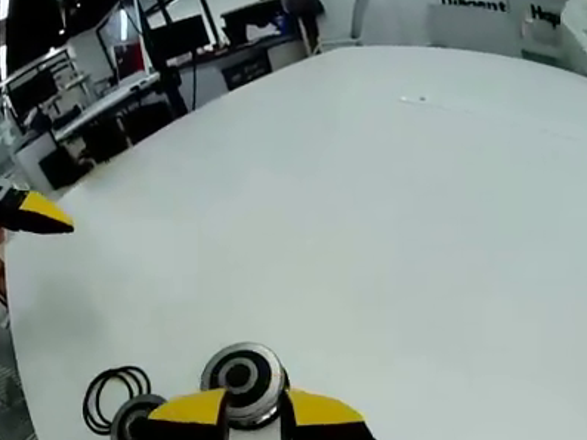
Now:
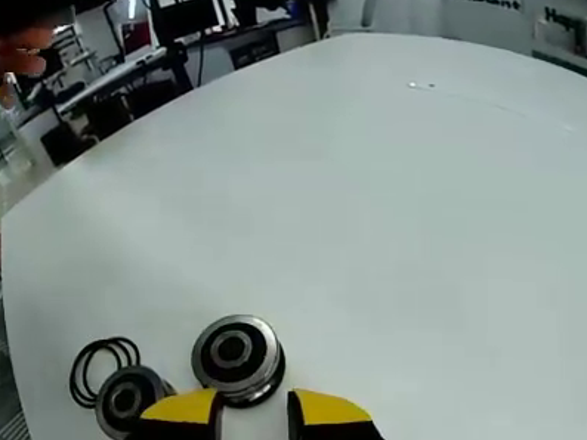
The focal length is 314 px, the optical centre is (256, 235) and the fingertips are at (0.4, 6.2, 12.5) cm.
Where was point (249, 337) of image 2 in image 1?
[254, 364]
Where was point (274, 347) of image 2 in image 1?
[278, 374]
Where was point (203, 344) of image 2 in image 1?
[211, 371]
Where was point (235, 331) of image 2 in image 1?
[242, 358]
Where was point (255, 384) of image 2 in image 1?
[261, 408]
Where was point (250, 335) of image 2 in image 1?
[256, 363]
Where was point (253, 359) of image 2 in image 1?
[259, 385]
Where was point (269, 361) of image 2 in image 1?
[274, 386]
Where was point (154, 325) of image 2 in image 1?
[163, 353]
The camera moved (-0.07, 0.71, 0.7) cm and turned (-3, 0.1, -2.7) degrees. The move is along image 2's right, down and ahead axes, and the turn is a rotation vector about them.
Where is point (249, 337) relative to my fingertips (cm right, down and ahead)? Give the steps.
In image 1: (254, 364)
Lens distortion: small
Without the rotation = (254, 364) rotated by (3, -0.1, 2.7) degrees = (248, 345)
Parallax in y = 345 - 337 = 8 px, too small to triangulate
Estimated depth ≈ 13.8 cm
Right of the camera = (x - centre x) * depth / focal length = (249 - 256) * 13.8 / 314 = -0.3 cm
Down from the camera = (y - centre y) * depth / focal length = (337 - 235) * 13.8 / 314 = 4.5 cm
Offset = (right, down, depth) - fingertips = (-0.3, 4.5, 13.8) - (0.4, 6.2, 12.5) = (-0.7, -1.7, 1.3) cm
Between the fingers? maybe
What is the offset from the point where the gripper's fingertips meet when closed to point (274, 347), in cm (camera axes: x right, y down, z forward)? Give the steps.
In image 1: (278, 374)
Lens distortion: small
Without the rotation = (278, 374) rotated by (3, -0.1, 2.7) degrees = (271, 356)
Parallax in y = 356 - 347 = 9 px, too small to triangulate
Estimated depth ≈ 13.5 cm
Right of the camera ≈ 0.8 cm
Down from the camera ≈ 5.1 cm
Offset = (right, down, depth) - fingertips = (0.8, 5.1, 13.5) - (0.4, 6.2, 12.5) = (0.4, -1.1, 1.0) cm
Between the fingers? maybe
